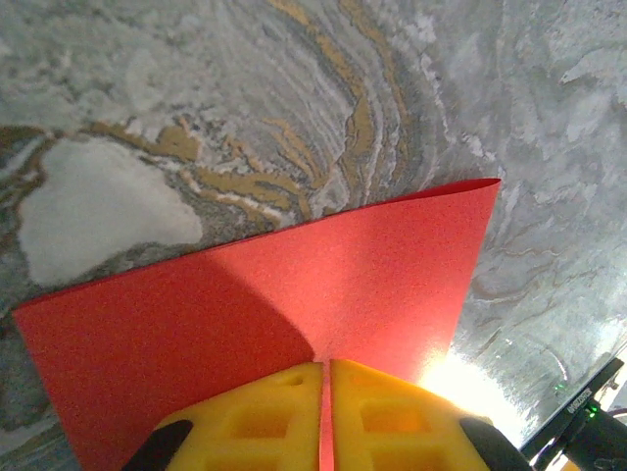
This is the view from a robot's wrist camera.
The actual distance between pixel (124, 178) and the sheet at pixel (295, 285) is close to 0.035 m.
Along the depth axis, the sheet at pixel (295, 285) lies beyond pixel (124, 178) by 0.024 m.
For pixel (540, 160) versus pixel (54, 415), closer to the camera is pixel (54, 415).
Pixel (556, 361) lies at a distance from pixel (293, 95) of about 0.277 m.
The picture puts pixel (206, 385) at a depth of 0.070 m.
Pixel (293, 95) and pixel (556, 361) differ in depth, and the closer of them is pixel (293, 95).
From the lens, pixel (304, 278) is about 0.073 m away.
